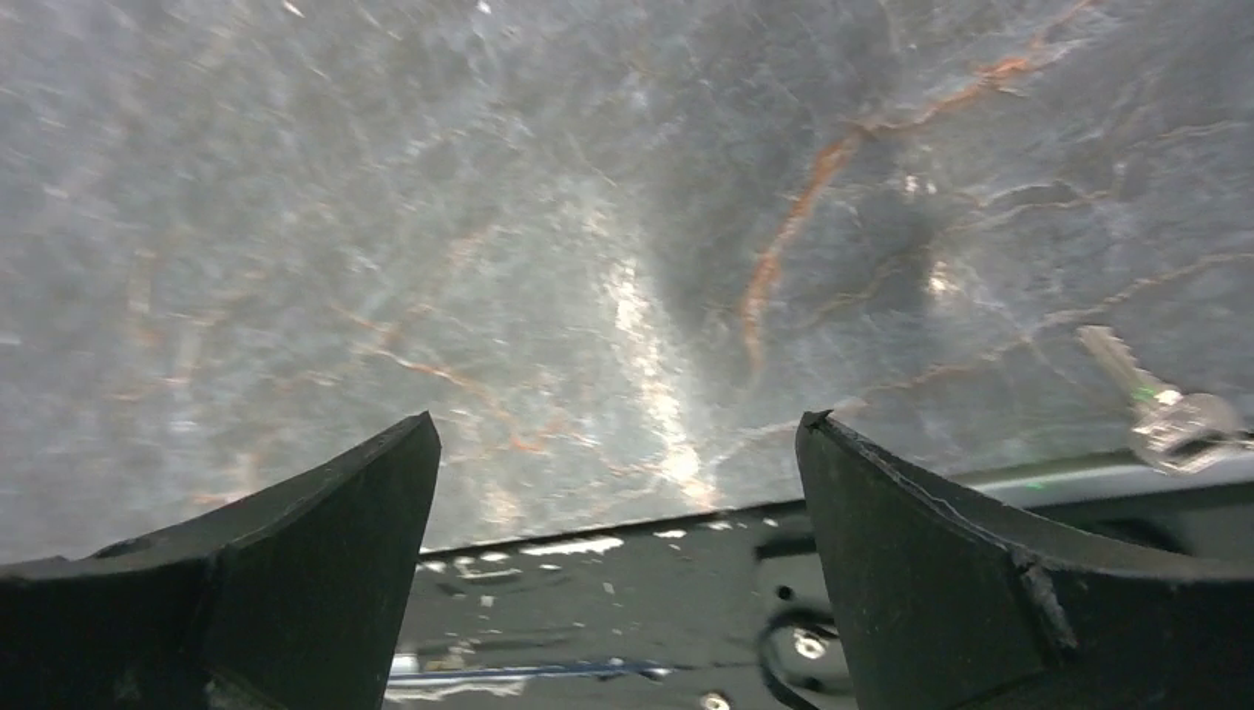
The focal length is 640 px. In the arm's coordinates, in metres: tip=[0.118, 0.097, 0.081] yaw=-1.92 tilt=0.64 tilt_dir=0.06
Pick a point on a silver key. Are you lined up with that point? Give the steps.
Silver key: at (1191, 428)
Going straight down, the gripper lands at: (684, 338)
Gap right in the image ≈ 0.150 m
Gap up in the image ≈ -0.014 m
Image right, in the arm's axes = (cos(yaw), sin(yaw)) = (cos(-1.92), sin(-1.92)) = (-0.342, -0.940)
Image up, in the arm's axes = (-sin(yaw), cos(yaw)) = (0.940, -0.342)
Move = gap right × image right + gap up × image up = 0.150 × (-0.342, -0.940) + (-0.014) × (0.940, -0.342) = (-0.064, -0.136) m
New position = tip + move = (0.118, 0.097) + (-0.064, -0.136) = (0.054, -0.039) m
Length of the move = √((-0.064)² + (-0.136)²) = 0.150 m
Lined up (within 0.02 m)? 0.150 ≥ 0.02, so no
